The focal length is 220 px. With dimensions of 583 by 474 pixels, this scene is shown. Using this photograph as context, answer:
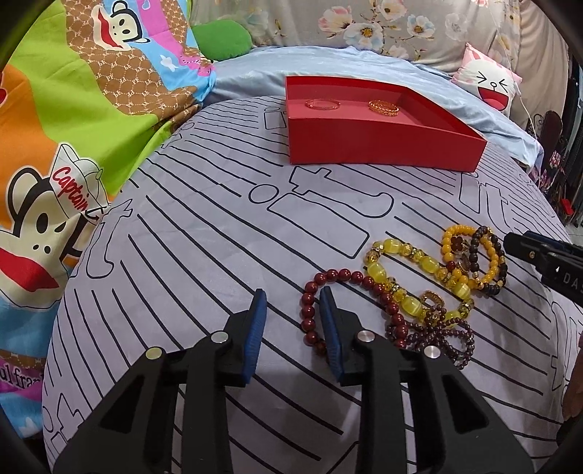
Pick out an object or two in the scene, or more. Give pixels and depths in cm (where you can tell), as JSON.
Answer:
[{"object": "dark red bead bracelet", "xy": [309, 314]}, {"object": "shallow red tray", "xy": [378, 146], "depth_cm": 19.4}, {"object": "striped grey sheet", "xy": [204, 255], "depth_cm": 14.7}]

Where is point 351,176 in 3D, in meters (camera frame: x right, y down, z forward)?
(0.056, -0.056, 0.199)

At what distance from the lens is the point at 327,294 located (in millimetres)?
111

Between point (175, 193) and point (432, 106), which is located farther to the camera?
point (432, 106)

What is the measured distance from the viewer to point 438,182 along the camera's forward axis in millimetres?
196

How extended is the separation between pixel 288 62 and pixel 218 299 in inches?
27.70

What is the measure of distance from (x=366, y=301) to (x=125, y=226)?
0.678ft

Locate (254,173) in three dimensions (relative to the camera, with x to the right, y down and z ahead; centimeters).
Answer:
(-3.6, -6.1, 20.6)

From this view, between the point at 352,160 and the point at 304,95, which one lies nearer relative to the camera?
the point at 352,160

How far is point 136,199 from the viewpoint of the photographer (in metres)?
0.189

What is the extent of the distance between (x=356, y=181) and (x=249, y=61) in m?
0.730

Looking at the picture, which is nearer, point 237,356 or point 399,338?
point 237,356

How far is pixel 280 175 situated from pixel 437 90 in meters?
0.654

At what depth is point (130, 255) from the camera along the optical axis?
0.478 ft

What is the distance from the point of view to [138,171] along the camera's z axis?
225mm

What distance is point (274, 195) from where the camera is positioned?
183 millimetres

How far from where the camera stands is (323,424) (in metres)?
0.081

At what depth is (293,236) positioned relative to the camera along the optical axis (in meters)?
0.156
